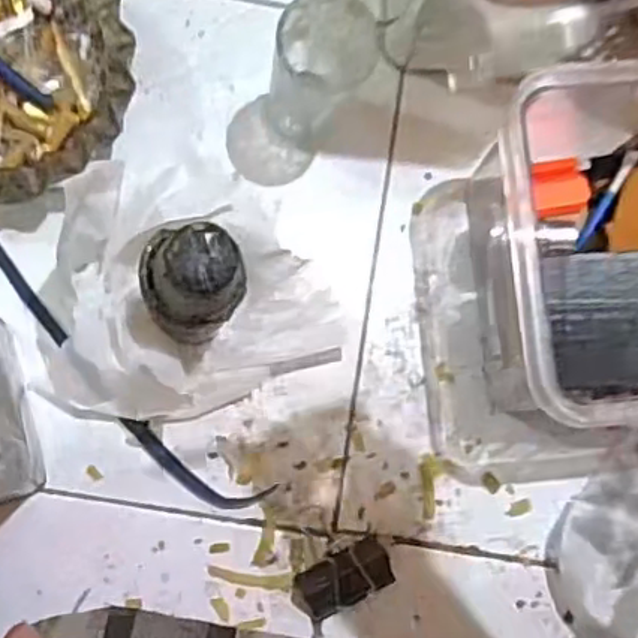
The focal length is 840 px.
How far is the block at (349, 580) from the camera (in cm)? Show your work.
Endpoints: (297, 606), (389, 551)
Physical size ~ 6.0 cm
Apparent size = sqrt((389 - 297)**2 + (606 - 551)**2) = 107 px
Depth = focal length * physical size / apparent size = 840 * 6.0 / 107 = 47.1 cm
